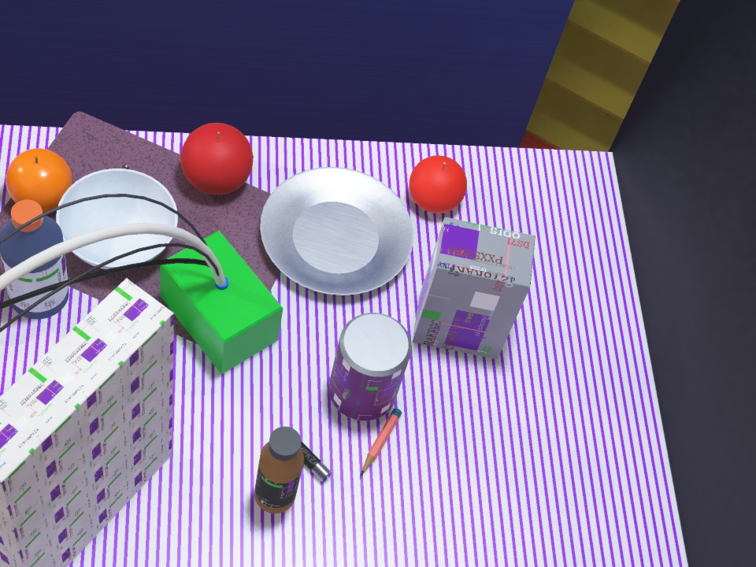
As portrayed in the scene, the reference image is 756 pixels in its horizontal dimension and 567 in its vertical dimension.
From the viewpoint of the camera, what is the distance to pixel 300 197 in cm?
152.7

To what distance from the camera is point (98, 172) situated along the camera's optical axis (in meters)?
1.464

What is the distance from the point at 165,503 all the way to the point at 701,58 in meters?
0.718

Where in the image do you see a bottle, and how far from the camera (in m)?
[27,247], 1.307 m

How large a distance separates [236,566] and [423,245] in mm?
444

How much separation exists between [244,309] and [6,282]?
0.286 meters

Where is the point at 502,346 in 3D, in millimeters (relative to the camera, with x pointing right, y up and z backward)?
(136, -69, -1435)

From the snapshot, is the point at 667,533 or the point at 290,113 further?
the point at 290,113

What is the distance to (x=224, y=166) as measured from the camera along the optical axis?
4.814ft

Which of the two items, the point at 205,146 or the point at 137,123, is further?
the point at 137,123

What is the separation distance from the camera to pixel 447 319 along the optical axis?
1.405 meters

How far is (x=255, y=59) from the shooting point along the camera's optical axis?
6.343 feet

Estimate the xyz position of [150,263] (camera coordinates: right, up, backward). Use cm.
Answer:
(-22.2, 2.0, -127.9)

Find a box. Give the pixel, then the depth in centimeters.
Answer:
(473, 287), 134.7 centimeters

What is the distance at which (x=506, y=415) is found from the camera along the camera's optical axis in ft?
4.679

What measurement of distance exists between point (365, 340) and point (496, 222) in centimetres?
31.2

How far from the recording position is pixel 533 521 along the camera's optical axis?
136.5cm

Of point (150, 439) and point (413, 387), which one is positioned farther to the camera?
point (413, 387)

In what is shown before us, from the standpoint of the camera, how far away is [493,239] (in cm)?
135.4
